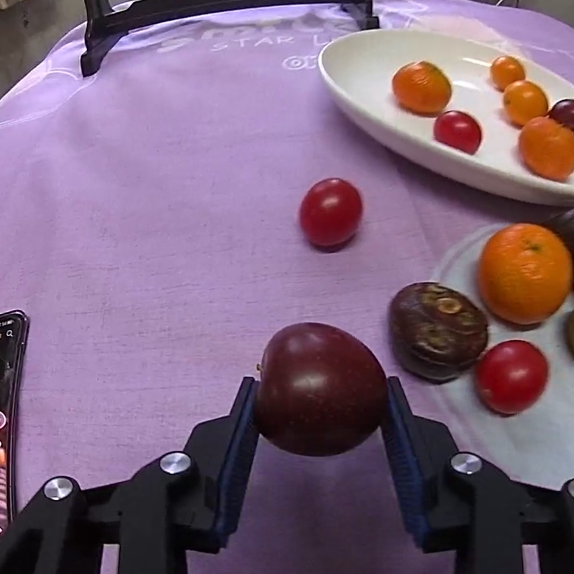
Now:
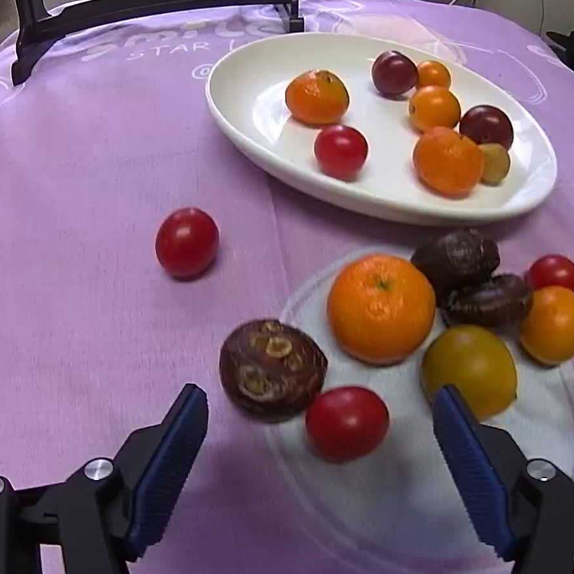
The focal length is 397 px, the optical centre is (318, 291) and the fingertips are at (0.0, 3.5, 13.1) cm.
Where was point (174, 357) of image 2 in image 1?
[330, 323]
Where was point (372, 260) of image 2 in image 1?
[521, 227]
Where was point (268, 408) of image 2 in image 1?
[448, 361]
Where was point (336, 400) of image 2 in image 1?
[505, 354]
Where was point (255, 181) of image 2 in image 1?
[380, 161]
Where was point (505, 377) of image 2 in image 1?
out of view
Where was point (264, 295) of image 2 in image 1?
[411, 263]
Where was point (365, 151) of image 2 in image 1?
[480, 136]
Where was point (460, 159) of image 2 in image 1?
[564, 146]
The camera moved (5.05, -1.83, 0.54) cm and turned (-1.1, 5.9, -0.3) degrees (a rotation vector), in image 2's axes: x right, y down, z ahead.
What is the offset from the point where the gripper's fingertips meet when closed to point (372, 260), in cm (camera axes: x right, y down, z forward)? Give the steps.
In image 1: (521, 227)
Lens distortion: too large to triangulate
Depth by eye: about 15.9 cm
Right of the camera = (x - centre x) * depth / focal length = (372 - 318) * 15.9 / 397 = 2.2 cm
Down from the camera = (y - centre y) * depth / focal length = (260 - 291) * 15.9 / 397 = -1.2 cm
Offset = (right, down, depth) - fingertips = (2.2, -1.2, 15.9) - (0.0, 3.5, 13.1) = (2.2, -4.7, 2.8) cm
If I closed now, would that point be between the fingertips? no
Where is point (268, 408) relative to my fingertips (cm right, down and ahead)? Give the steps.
In image 1: (448, 361)
Lens distortion: small
With the camera's turn undone = (448, 361) rotated by (1.1, -5.9, 0.3) degrees = (403, 352)
Parallax in x = 403 - 268 = 135 px
Pixels from centre = 403 - 318 = 85 px
Depth = (focal length * move right - pixels from centre * move ahead) / parallax = (397 * 5.05 - 85 * 0.54) / 135 = (2004.85 - 45.9) / 135 = 1958.95 / 135 = 14.5 cm
Right of the camera: about -1.9 cm
Down from the camera: about 4.4 cm
Offset = (right, down, depth) - fingertips = (-1.9, 4.4, 14.5) - (0.0, 3.5, 13.1) = (-1.9, 0.9, 1.4) cm
If I closed now, would that point be between the fingertips? maybe
